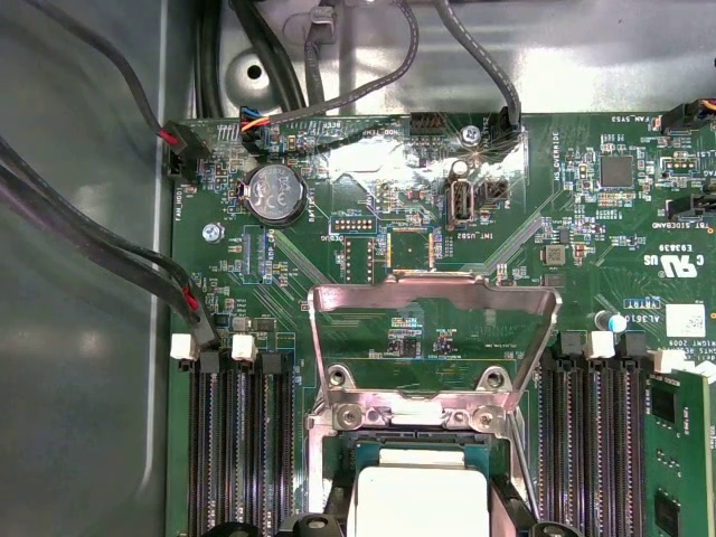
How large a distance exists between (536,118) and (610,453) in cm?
12.0

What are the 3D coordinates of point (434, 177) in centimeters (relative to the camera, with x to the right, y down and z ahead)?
(2.8, -3.5, 16.2)

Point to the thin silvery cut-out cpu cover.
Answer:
[431, 293]

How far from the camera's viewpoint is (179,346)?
0.477 ft

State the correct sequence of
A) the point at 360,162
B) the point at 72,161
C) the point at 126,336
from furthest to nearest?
the point at 360,162
the point at 126,336
the point at 72,161

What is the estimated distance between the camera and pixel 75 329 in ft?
0.390

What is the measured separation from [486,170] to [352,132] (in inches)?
1.99

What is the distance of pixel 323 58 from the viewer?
184 millimetres

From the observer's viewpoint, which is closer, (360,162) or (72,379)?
(72,379)

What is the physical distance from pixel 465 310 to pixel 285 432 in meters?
0.077

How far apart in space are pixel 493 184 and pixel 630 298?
0.205 ft

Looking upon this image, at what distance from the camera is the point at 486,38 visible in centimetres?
17.8

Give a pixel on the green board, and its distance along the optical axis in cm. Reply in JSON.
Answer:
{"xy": [582, 224], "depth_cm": 15.8}

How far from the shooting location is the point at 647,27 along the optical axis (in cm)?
17.5

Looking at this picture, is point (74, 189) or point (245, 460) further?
point (245, 460)

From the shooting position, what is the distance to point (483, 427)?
0.493 ft

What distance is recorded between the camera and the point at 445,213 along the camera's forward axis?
161 millimetres

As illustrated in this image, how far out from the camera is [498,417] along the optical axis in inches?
5.93

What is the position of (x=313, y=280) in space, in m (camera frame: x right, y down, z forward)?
(-0.016, 0.003, 0.162)
